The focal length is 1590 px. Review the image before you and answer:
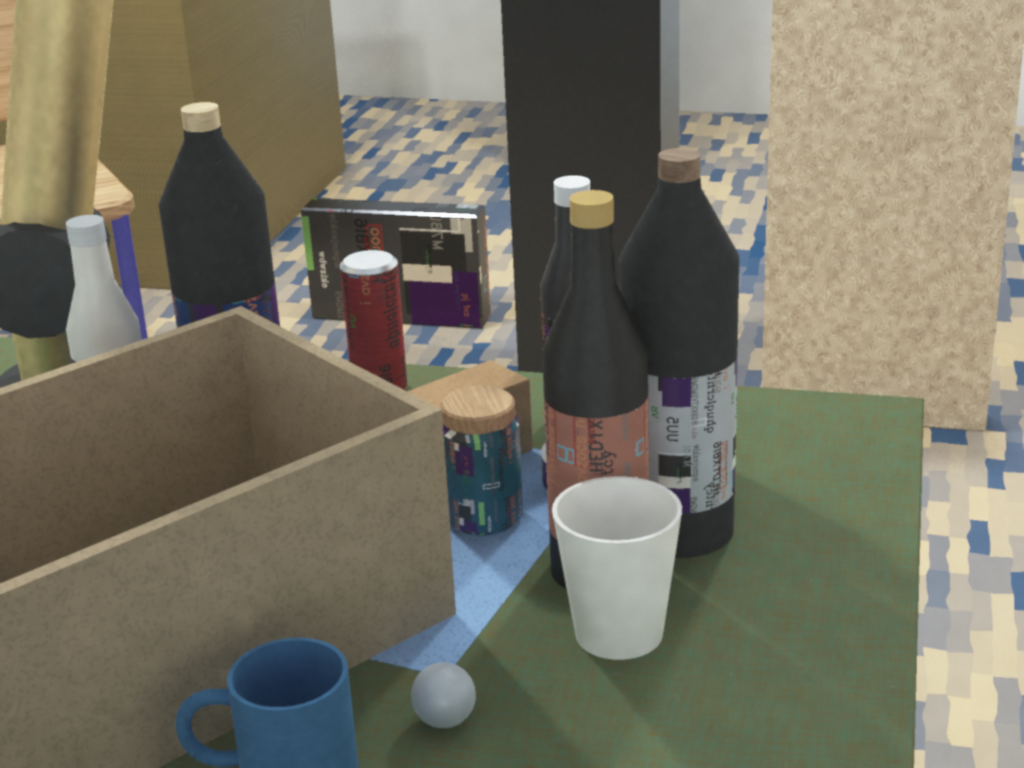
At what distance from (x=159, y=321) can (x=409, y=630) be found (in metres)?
2.18

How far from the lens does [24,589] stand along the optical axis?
92.8 cm

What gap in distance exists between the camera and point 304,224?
3.10 metres

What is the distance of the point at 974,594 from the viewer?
2.23 m

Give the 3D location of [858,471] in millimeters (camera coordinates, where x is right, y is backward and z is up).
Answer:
(292, -1342, -74)

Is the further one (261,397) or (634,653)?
(261,397)

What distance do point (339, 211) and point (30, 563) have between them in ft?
6.26

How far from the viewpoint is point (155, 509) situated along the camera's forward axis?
1278 mm

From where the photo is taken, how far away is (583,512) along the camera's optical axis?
1.14 m

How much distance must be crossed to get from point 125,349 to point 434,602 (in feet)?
1.01

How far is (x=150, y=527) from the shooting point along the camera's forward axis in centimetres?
97.9

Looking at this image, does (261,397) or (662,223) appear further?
(261,397)

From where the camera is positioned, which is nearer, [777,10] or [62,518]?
[62,518]

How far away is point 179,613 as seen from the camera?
1.01 m

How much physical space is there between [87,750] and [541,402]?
607 millimetres

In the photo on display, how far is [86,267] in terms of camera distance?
4.279 feet

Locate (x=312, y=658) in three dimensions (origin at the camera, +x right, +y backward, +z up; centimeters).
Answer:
(-12.8, -102.0, -17.6)
